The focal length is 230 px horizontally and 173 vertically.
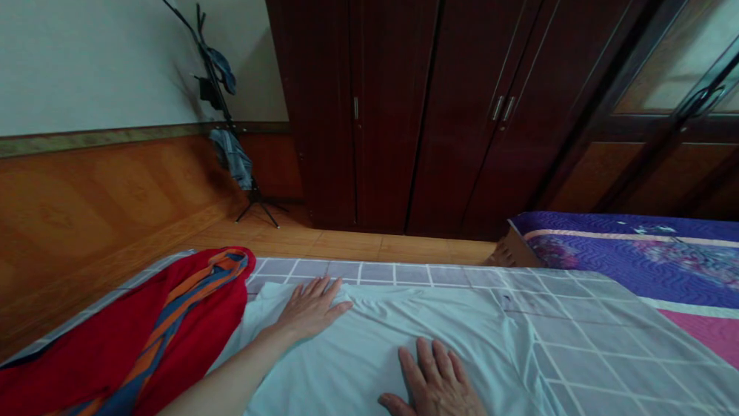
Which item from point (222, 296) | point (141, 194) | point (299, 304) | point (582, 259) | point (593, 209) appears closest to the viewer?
point (299, 304)

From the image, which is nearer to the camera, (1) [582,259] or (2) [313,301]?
(2) [313,301]

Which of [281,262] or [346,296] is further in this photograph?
[281,262]

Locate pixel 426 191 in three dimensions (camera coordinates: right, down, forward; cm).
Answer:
(36.7, -13.3, 152.3)

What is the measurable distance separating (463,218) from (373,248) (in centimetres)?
68.5

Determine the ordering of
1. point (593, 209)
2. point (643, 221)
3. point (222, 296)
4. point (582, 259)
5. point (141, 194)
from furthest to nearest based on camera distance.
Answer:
point (141, 194) > point (593, 209) > point (643, 221) > point (582, 259) > point (222, 296)

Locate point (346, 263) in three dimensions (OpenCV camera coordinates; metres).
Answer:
(-0.053, 0.165, 0.504)

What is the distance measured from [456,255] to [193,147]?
2.062 meters

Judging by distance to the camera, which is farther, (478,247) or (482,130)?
(478,247)

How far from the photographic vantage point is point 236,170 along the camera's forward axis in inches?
62.98

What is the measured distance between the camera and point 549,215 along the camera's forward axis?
110.9cm

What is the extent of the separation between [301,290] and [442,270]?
0.957 ft

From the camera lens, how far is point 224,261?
47.6 cm

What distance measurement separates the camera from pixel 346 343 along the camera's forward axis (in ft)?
1.034

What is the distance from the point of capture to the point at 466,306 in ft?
1.241

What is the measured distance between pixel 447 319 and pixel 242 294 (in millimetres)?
373

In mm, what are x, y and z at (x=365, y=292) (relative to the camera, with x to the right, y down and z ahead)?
(-7, 210, 415)

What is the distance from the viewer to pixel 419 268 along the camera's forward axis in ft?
1.583

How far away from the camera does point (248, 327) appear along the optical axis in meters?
0.339

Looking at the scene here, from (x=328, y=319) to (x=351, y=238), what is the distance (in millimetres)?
1409

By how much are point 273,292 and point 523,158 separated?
1.466m

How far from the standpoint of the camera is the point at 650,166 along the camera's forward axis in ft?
4.081

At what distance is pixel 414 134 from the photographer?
1344 mm
